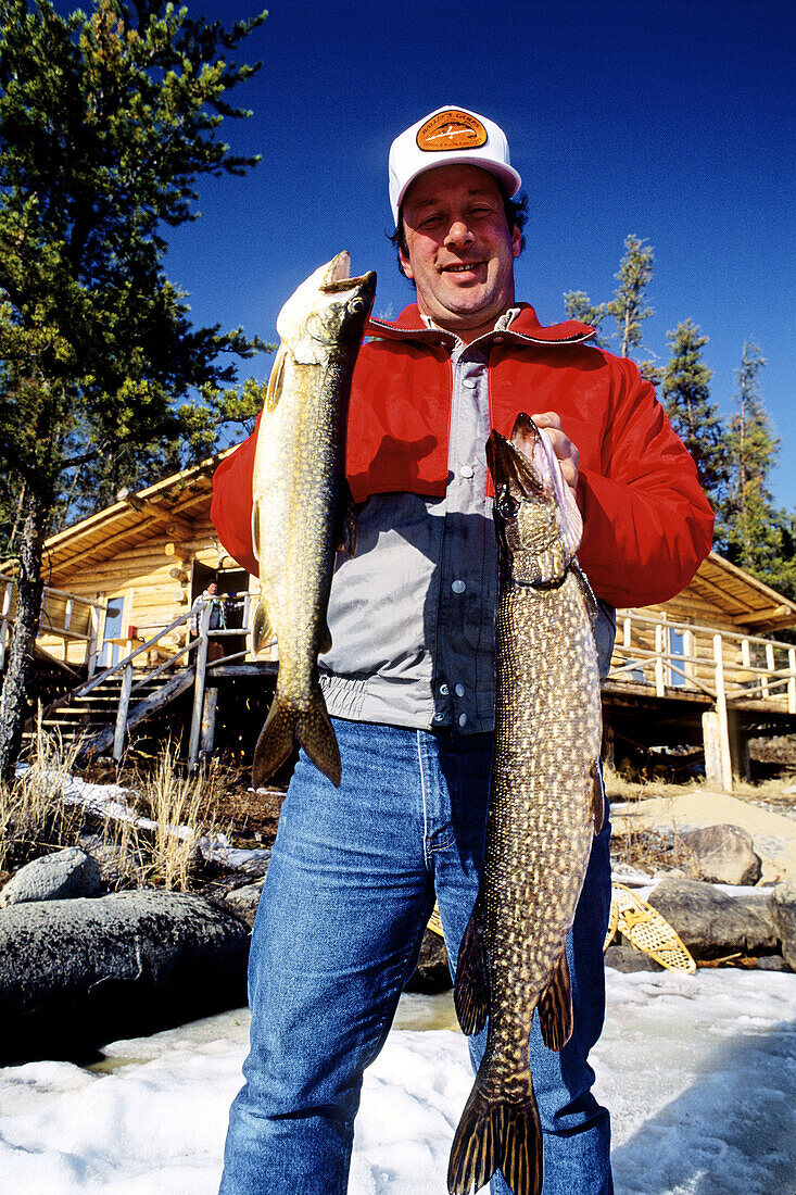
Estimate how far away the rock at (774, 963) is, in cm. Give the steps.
Edge pixels: (753, 966), (790, 968)
True size ≈ 34.6 cm
Size in the image = √((790 − 753)² + (968 − 966)²) = 37 px
Focal length ≈ 780 px
Depth = focal length × true size ÷ size in the image = 780 × 34.6 ÷ 37 = 729.4 cm
